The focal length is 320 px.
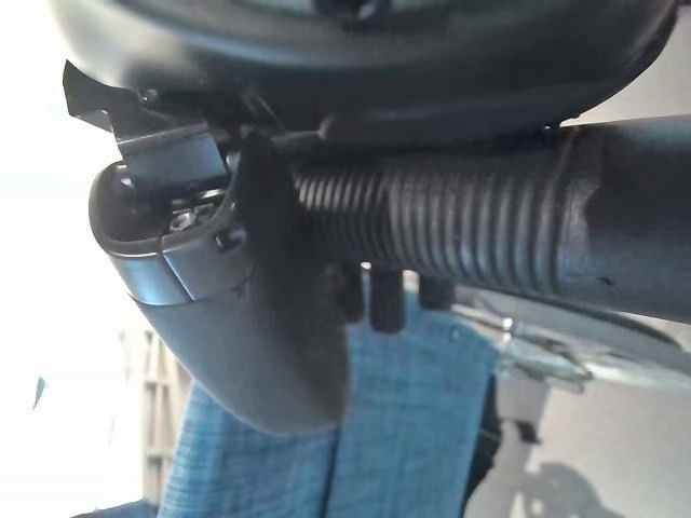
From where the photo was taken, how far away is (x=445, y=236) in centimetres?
6.4

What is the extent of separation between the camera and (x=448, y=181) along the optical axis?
62mm

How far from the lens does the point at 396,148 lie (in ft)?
0.211

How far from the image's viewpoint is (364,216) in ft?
0.227

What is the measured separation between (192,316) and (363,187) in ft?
0.142

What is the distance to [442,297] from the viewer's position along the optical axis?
0.399 ft

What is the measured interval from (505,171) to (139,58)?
61 millimetres

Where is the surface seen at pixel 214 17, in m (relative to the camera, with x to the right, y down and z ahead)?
(-0.017, -0.033, 0.042)

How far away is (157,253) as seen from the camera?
5.5 centimetres

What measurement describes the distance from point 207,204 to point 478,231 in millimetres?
50

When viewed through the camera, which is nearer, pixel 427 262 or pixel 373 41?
pixel 373 41

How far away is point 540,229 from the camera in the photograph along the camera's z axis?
5.7cm

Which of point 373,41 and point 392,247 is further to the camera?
point 392,247

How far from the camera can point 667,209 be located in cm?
4.9

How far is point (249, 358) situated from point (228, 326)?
0.011 metres

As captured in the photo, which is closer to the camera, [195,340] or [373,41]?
[373,41]

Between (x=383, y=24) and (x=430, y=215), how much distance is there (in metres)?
0.032

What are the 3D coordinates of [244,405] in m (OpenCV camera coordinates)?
(-0.025, 0.035, 0.083)

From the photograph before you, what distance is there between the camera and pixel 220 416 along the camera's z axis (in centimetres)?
13.0

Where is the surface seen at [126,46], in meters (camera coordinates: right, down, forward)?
(-0.031, -0.032, 0.046)

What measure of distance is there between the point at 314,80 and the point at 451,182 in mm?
30
